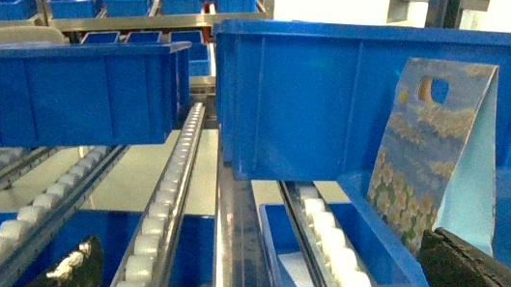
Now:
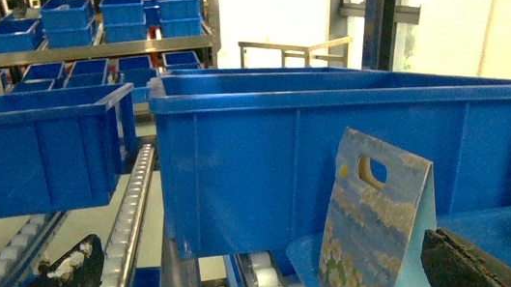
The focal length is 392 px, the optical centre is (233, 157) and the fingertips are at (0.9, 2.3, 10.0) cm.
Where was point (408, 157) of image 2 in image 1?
[473, 67]
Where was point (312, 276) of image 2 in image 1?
[362, 201]
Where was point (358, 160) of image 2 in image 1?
[420, 84]
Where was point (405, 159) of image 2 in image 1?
[469, 70]
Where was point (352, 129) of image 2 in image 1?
[415, 58]
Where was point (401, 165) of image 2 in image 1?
[465, 76]
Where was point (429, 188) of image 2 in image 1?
[492, 92]
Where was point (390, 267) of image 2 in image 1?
[444, 171]
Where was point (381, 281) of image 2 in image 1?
[432, 187]
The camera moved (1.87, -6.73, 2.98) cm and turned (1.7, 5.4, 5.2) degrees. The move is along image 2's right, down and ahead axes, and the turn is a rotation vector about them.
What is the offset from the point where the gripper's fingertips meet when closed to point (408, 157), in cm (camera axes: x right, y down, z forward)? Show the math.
Match in image 1: (473, 67)
Lens distortion: small
Without the rotation = (473, 67) rotated by (-1.7, -5.4, -5.2) degrees = (416, 65)
Disparity in y = 65 - 157 = -92 px
Pixels from centre = 65 - 157 = -92 px
Depth = (focal length * move down - pixels from centre * move ahead) / disparity = (392 * (-6.73) - (-92) * 2.98) / (-92) = (-2638.16 - (-274.16)) / (-92) = -2364 / (-92) = 25.7 cm
Right of the camera = (x - centre x) * depth / focal length = (408 - 233) * 25.7 / 392 = 11.5 cm
Down from the camera = (y - centre y) * depth / focal length = (157 - 157) * 25.7 / 392 = 0.0 cm
From the fingertips = (right, down, depth) - fingertips = (11.5, 0.0, 25.7) - (0.9, 2.3, 10.0) = (10.6, -2.3, 15.7) cm
Between the fingers? no
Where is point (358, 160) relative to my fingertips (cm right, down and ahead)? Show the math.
Match in image 1: (420, 84)
Lens distortion: small
Without the rotation = (420, 84) rotated by (-1.7, -5.4, -5.2) degrees = (369, 84)
Disparity in y = 84 - 160 = -76 px
Pixels from centre = 84 - 157 = -73 px
Depth = (focal length * move down - pixels from centre * move ahead) / disparity = (392 * (-6.73) - (-73) * 2.98) / (-76) = (-2638.16 - (-217.54)) / (-76) = -2420.62 / (-76) = 31.9 cm
Right of the camera = (x - centre x) * depth / focal length = (358 - 233) * 31.9 / 392 = 10.2 cm
Down from the camera = (y - centre y) * depth / focal length = (160 - 157) * 31.9 / 392 = 0.2 cm
From the fingertips = (right, down, depth) - fingertips = (10.2, 0.2, 31.9) - (0.9, 2.3, 10.0) = (9.3, -2.1, 21.9) cm
Between the fingers? no
